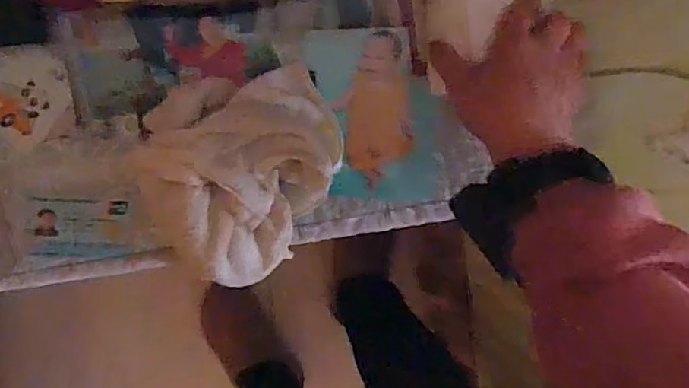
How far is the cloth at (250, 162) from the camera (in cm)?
43.2
